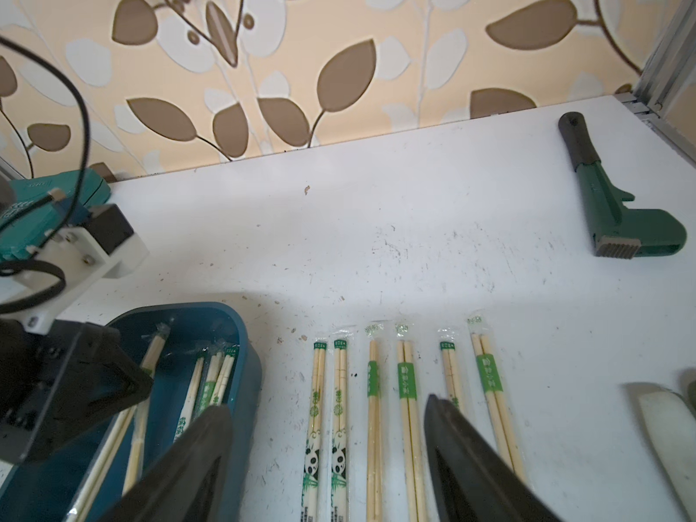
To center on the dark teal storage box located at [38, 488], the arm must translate left.
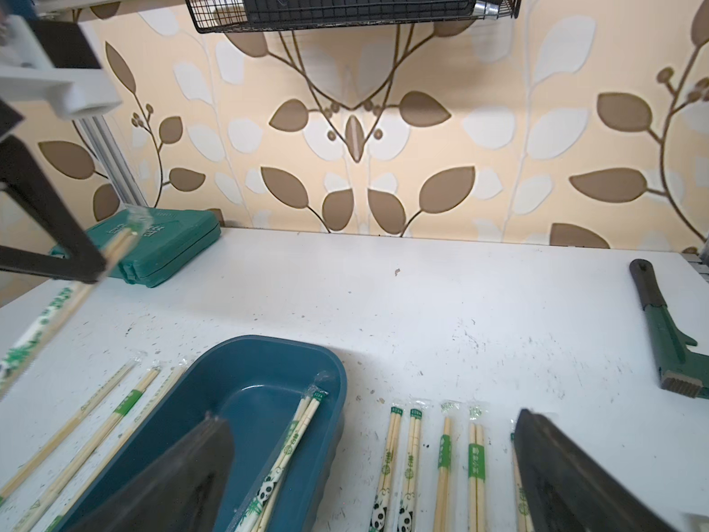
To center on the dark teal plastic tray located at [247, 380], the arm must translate left.
